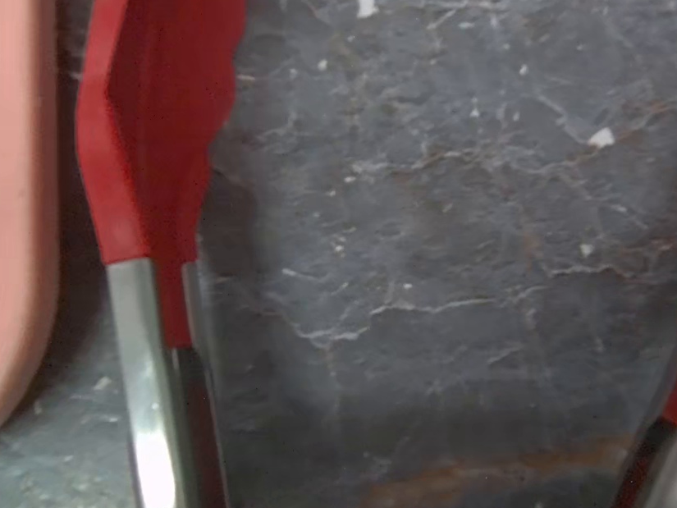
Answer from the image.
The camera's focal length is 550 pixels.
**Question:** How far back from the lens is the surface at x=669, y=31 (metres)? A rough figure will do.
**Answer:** 0.10 metres.

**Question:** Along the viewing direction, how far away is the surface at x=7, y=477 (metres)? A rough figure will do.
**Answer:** 0.11 metres.

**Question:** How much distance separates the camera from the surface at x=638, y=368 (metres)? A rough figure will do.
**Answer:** 0.10 metres.

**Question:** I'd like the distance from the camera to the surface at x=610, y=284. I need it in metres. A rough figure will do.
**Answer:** 0.10 metres.

